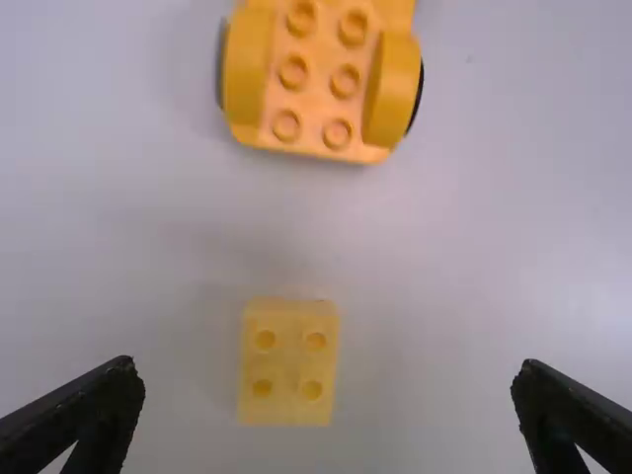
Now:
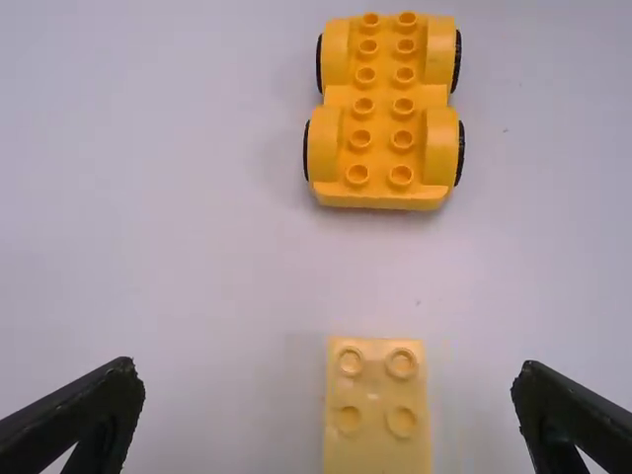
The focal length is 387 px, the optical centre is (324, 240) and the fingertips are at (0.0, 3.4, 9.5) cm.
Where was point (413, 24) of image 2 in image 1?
out of view
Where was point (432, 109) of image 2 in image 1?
[391, 39]
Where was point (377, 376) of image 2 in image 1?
[292, 350]
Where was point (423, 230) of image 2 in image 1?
[357, 180]
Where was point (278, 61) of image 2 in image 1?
out of view
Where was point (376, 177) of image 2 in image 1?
[310, 129]
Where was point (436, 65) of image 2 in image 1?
out of view
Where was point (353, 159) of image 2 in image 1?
[282, 98]
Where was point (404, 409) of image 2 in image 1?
[313, 382]
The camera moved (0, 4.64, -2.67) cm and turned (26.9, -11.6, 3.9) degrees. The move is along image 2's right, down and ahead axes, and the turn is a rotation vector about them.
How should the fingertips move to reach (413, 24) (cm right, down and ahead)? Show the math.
Same point in image 1: out of view, so can't triangulate
Depth by eye ~ 16.7 cm
Right of the camera ~ 3.9 cm
Down from the camera ~ -9.5 cm
From the fingertips = (right, down, depth) - fingertips = (3.9, -9.5, 16.7) - (0.0, 3.4, 9.5) = (3.9, -12.9, 7.2) cm
Would closing now pinch that exact spot? no
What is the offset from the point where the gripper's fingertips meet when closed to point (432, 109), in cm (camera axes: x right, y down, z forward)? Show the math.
Same point in image 1: (391, 39)
Lens distortion: small
Corrected for the turn = (391, 39) rotated by (-26.9, 11.6, -3.9) degrees = (456, 226)
Parallax in y = 226 - 109 = 117 px
Pixels from centre = 226 - 240 = -14 px
Depth = (focal length * move down - pixels from centre * move ahead) / parallax = (387 * 4.64 - (-14) * (-2.67)) / 117 = (1795.68 - 37.38) / 117 = 1758.3 / 117 = 15.0 cm
Right of the camera = (x - centre x) * depth / focal length = (432 - 324) * 15.0 / 387 = 4.2 cm
Down from the camera = (y - centre y) * depth / focal length = (109 - 240) * 15.0 / 387 = -5.1 cm
From the fingertips = (right, down, depth) - fingertips = (4.2, -5.1, 15.0) - (0.0, 3.4, 9.5) = (4.2, -8.5, 5.5) cm
Would closing now pinch that exact spot? no
